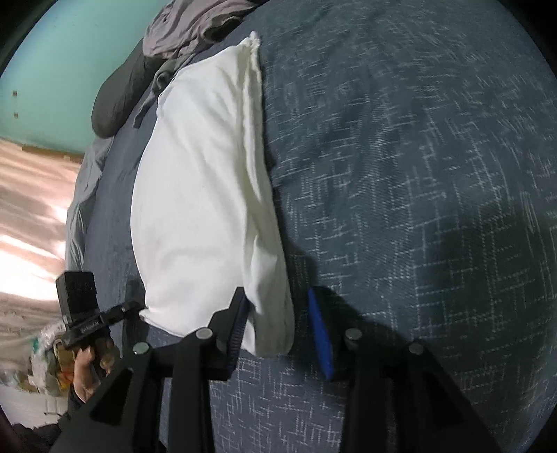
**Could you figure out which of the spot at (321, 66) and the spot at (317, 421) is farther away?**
the spot at (321, 66)

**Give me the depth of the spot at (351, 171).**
10.6 cm

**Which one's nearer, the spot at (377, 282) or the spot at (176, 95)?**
the spot at (377, 282)

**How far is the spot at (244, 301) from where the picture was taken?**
10.7 cm

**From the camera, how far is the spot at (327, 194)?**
11.3 cm

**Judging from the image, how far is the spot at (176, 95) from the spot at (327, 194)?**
24.4 cm

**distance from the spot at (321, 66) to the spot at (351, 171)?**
10.5 cm

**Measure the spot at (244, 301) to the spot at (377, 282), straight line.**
6.6 cm

